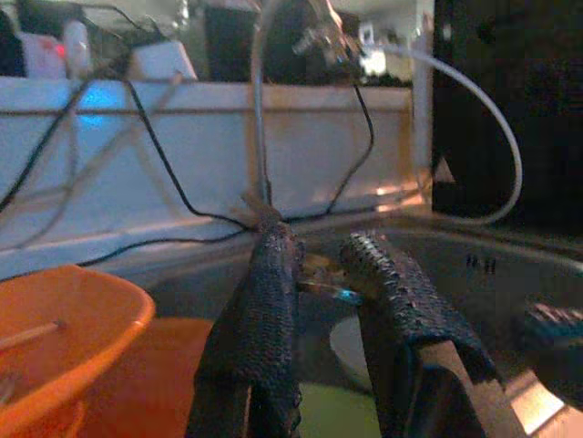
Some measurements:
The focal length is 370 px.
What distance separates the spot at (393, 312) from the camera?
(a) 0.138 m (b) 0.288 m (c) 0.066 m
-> (c) 0.066 m
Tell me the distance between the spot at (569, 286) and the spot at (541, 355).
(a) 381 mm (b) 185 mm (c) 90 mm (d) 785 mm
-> (a) 381 mm
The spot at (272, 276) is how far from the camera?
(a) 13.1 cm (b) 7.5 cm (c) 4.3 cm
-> (b) 7.5 cm
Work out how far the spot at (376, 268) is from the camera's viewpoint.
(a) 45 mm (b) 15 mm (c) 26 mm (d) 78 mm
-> (d) 78 mm
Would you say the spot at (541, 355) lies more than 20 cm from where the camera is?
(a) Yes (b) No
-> (b) No
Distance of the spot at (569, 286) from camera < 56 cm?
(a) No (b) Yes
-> (b) Yes
